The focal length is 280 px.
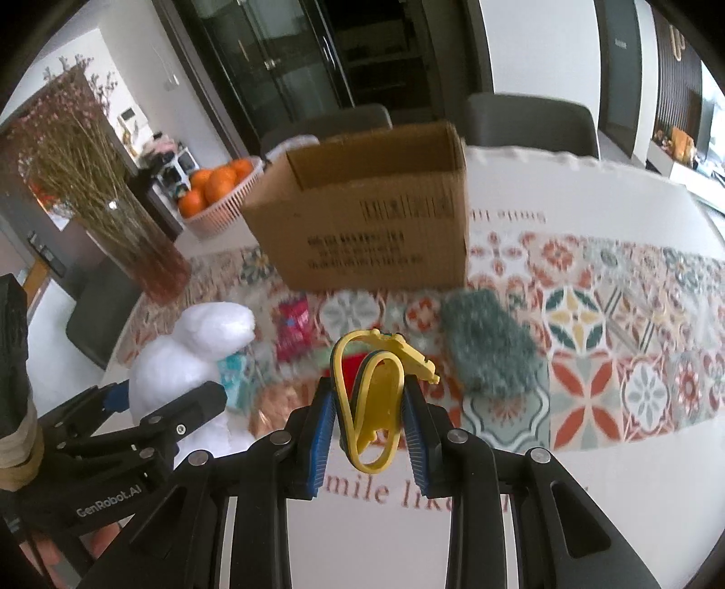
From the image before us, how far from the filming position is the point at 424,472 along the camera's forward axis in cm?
6.9

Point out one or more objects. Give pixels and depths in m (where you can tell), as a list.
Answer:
- folded yellow flat soft toy [374, 399]: 0.117 m
- green fuzzy cloth [490, 349]: 0.245 m
- patterned table runner [612, 326]
- red packet [292, 329]: 0.320 m
- box [372, 222]: 0.255 m

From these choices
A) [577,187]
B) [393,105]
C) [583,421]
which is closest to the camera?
[583,421]

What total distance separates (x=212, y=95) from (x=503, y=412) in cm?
197.1

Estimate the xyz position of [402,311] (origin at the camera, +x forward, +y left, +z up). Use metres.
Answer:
(0.328, -0.042, 0.001)

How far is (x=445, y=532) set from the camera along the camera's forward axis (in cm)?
18.5

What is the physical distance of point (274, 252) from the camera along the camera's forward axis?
315 millimetres

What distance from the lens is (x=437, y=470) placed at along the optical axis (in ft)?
0.22

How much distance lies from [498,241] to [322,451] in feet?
1.19

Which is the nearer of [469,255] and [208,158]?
[469,255]

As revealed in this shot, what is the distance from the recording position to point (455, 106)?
1217 mm

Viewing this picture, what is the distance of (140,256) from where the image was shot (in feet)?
1.29

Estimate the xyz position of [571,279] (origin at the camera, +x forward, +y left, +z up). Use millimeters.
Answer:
(286, -261, 41)

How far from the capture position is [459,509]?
0.05 meters

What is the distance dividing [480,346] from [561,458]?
14.3cm

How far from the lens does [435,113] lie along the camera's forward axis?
1291 mm

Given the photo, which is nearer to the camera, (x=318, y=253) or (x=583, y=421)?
(x=583, y=421)

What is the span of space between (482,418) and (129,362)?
0.64m
